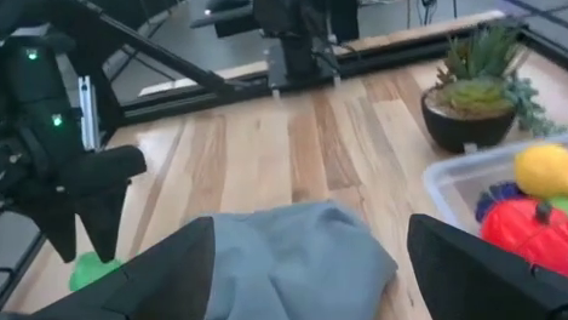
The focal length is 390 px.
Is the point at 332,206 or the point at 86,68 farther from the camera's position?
the point at 86,68

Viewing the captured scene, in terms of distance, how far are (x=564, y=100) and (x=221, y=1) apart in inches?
31.93

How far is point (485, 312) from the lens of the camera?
7.4cm

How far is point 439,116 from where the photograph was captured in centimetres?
42.9

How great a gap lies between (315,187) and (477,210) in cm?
18.3

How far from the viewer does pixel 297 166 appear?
19.89 inches

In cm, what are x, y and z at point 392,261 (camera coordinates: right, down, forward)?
(9.0, 8.4, 32.8)

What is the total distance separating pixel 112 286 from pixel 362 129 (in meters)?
0.504

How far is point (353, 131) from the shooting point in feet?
1.790

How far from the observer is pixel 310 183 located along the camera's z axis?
0.471m

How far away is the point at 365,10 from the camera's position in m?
3.611

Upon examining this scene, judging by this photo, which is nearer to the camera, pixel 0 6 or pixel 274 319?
pixel 274 319

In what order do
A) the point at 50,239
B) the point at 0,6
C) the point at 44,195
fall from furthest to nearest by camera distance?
the point at 50,239
the point at 44,195
the point at 0,6

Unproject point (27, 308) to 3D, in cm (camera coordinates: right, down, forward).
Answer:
(-26.8, 15.4, 39.8)

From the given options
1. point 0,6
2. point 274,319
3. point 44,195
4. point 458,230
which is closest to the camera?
point 458,230

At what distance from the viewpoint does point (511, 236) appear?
237 millimetres

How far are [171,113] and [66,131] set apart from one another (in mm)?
378

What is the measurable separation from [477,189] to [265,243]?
21.4cm

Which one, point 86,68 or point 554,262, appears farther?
point 86,68

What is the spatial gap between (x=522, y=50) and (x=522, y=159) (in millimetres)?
418

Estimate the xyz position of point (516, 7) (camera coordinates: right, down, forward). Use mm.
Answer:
(1797, -1177, 3068)

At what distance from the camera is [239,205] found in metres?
0.466

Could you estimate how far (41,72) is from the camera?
33.5cm
